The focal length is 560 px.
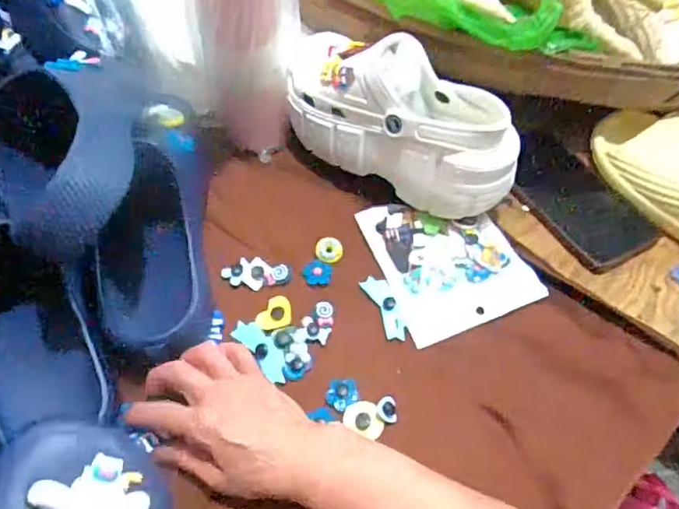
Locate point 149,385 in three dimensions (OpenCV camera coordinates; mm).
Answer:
(-140, 97, 418)

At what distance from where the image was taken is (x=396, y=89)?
0.468 metres

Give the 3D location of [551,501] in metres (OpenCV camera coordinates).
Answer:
(0.144, 0.168, 0.384)

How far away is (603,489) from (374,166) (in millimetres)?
311

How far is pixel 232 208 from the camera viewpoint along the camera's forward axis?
0.535m

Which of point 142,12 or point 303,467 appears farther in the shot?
point 142,12

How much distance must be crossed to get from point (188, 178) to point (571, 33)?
372mm

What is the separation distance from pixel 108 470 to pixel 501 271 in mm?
328

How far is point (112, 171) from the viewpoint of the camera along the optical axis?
1.443 feet

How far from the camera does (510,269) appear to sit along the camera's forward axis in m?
0.476

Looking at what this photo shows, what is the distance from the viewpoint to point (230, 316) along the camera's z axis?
1.566 feet

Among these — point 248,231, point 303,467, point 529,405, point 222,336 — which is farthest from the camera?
point 248,231

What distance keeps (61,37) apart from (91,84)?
0.165 meters

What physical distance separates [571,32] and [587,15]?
18 millimetres

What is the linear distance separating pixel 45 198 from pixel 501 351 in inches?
14.50

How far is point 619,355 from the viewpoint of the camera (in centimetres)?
42.7

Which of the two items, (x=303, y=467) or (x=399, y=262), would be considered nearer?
(x=303, y=467)

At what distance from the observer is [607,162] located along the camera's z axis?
528 mm

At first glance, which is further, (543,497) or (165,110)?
(165,110)

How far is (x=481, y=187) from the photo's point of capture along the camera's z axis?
459 millimetres

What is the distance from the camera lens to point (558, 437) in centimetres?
40.6

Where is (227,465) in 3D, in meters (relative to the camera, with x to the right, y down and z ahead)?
(-0.071, 0.134, 0.358)

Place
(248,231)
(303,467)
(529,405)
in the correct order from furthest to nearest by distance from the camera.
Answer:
(248,231) → (529,405) → (303,467)
